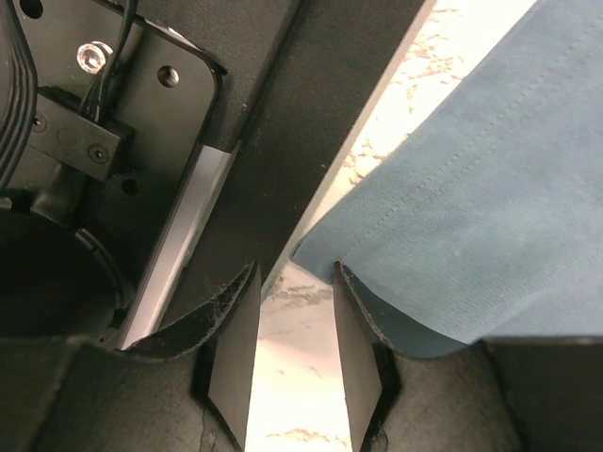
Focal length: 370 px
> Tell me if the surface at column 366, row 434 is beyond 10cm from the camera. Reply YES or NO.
NO
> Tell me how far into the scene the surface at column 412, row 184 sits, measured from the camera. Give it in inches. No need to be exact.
Estimated at 5in.
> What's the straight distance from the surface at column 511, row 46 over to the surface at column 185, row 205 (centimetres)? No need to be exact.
About 13cm apart.
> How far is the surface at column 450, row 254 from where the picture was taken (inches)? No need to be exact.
Close to 6in.
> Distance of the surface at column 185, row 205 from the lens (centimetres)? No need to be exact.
14cm from the camera.
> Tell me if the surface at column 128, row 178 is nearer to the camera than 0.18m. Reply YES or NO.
YES
